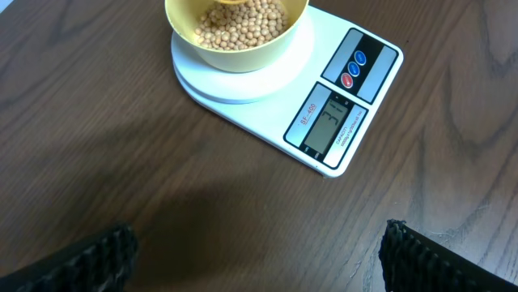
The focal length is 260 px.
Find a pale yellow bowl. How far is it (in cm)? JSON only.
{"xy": [248, 60], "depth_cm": 21.4}
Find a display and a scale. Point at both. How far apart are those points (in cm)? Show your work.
Display: pixel (333, 114), depth ≈ 24.3 cm
Scale: pixel (304, 102), depth ≈ 24.7 cm
Gap across the image ≈ 2.9 cm
Depth gap = 24.7 - 24.3 = 0.4 cm
Total distance = √(gap across the image² + depth gap²) = √(2.9² + 0.4²) = 2.9 cm
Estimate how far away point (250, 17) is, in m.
0.252
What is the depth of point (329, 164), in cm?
23.1
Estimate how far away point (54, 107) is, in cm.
29.4
